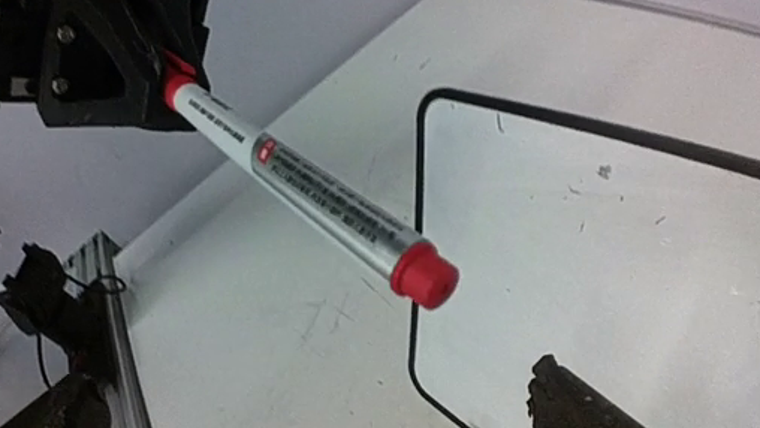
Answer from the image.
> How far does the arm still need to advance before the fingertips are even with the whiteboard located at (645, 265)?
0.07 m
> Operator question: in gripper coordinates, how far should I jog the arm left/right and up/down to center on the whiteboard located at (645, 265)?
0.13 m right and 0.03 m down
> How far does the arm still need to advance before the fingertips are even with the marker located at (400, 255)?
0.01 m
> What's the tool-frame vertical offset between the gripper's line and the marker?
0.03 m up
